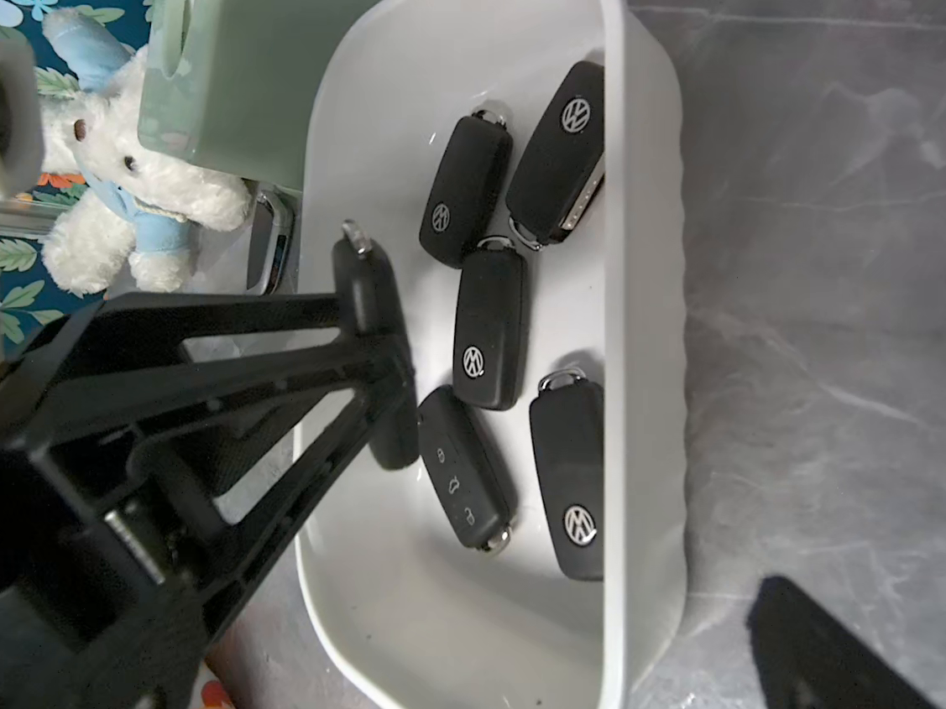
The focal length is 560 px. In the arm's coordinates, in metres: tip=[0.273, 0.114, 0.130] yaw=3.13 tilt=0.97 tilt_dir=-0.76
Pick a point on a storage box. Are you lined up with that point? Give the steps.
Storage box: at (455, 633)
Spot straight below the gripper: (631, 543)
Gap right in the picture ~ -0.103 m
Gap up in the picture ~ -0.060 m
Picture right, in the arm's axes = (cos(yaw), sin(yaw)) = (cos(3.13), sin(3.13)) = (-1.000, 0.012)
Picture up, in the arm's axes = (-sin(yaw), cos(yaw)) = (-0.012, -1.000)
Move = gap right * picture right + gap up * picture up = -0.103 * (-1.000, 0.012) + (-0.060) * (-0.012, -1.000) = (0.104, 0.059) m
New position = tip + move = (0.273, 0.114) + (0.104, 0.059) = (0.377, 0.173) m
Length of the move = sqrt(0.104**2 + 0.059**2) = 0.120 m
Lined up (within 0.02 m)? 0.120 >= 0.02, so no
